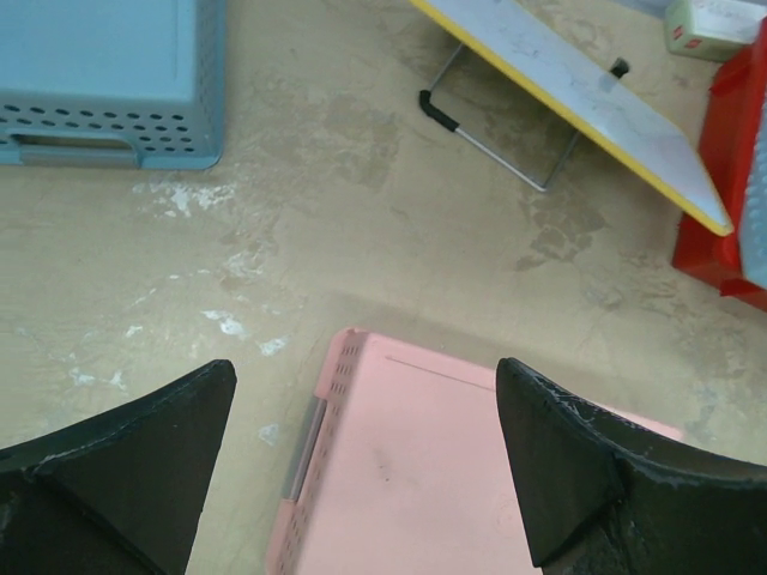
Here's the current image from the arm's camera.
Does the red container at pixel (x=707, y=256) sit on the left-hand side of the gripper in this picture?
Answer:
no
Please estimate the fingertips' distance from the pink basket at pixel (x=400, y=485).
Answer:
19.1 cm
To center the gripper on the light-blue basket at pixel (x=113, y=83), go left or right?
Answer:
left
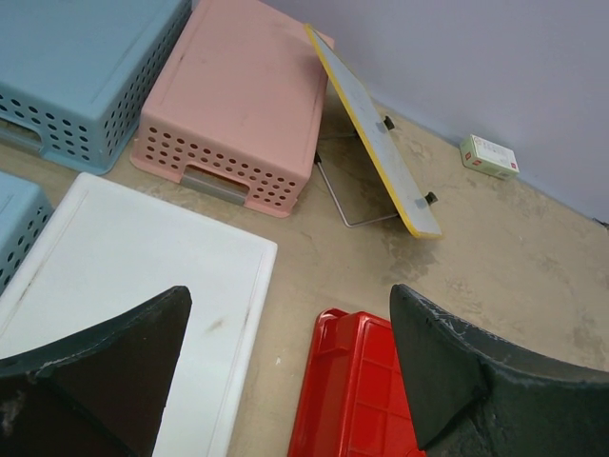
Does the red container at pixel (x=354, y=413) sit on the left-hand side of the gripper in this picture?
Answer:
no
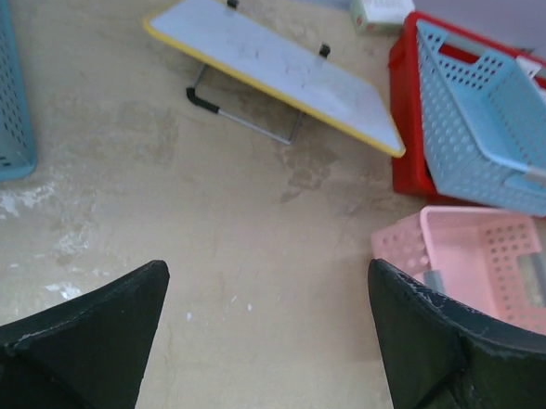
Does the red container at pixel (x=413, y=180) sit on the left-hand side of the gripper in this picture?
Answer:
no
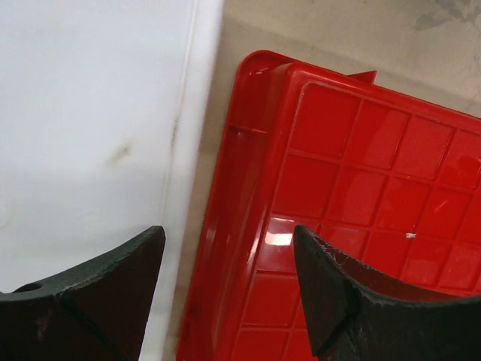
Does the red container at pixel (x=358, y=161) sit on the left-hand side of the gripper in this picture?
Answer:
no
